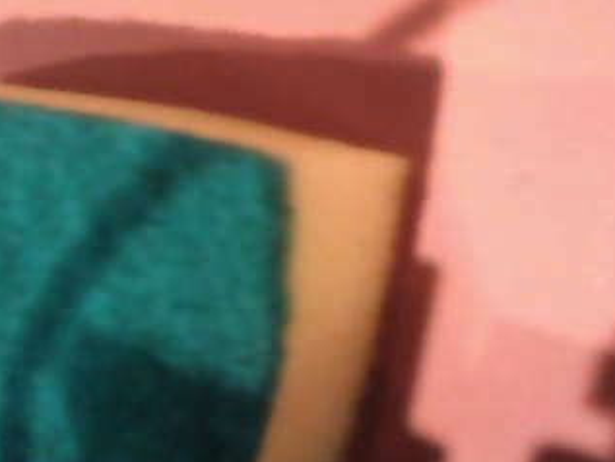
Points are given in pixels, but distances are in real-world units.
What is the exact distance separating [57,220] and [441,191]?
4.1 centimetres

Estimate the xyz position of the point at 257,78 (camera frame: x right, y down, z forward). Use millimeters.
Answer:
(-6, -18, 106)

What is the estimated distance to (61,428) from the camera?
8.8cm

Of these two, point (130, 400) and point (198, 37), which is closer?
point (130, 400)

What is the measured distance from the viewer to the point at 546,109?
0.299 ft

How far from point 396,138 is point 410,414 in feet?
0.102

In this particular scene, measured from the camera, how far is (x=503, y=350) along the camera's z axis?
0.314 feet

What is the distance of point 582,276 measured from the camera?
0.091 meters

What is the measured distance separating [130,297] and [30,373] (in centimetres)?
1.7

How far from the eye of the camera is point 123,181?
83 millimetres

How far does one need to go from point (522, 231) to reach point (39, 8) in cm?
7.2

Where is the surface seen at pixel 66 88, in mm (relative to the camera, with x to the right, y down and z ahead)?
(-33, -20, 120)

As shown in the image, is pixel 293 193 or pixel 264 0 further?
pixel 264 0

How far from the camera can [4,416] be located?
0.092 metres

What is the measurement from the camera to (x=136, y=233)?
0.082m

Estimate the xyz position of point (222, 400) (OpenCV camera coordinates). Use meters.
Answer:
(-0.008, 0.016, 0.081)

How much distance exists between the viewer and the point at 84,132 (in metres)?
0.085

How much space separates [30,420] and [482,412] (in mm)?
48

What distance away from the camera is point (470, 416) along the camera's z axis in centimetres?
9.8
